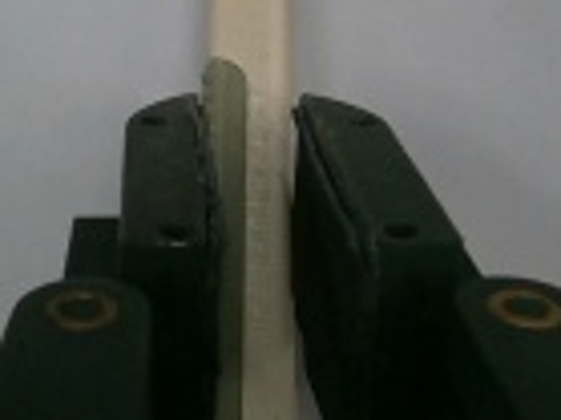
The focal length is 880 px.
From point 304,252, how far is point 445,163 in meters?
0.037

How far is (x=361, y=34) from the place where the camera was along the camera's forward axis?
0.388ft

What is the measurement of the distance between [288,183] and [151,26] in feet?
0.128

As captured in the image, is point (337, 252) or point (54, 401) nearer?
point (54, 401)

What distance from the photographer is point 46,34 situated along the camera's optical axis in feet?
0.391

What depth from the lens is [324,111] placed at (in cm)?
9.1

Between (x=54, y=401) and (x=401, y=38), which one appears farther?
(x=401, y=38)

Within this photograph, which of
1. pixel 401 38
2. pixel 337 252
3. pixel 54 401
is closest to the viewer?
pixel 54 401

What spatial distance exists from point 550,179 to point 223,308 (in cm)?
5.1

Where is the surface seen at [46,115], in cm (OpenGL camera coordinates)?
(-3.2, 1.3, -11.7)

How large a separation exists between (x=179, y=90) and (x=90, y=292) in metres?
0.037

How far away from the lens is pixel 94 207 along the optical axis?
4.29 inches

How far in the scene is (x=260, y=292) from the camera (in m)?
0.090

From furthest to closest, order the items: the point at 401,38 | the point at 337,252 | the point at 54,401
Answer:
1. the point at 401,38
2. the point at 337,252
3. the point at 54,401

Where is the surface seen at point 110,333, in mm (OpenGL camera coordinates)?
(-13, -9, -66)

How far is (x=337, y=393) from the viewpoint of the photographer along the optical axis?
8.0cm

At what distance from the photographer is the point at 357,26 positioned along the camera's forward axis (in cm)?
11.8

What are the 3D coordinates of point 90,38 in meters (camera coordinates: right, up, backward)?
(-0.027, 0.024, -0.119)

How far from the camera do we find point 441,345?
0.075m

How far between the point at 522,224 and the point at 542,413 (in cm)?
6.0

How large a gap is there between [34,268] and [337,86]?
46 millimetres

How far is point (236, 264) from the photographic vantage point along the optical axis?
0.295ft
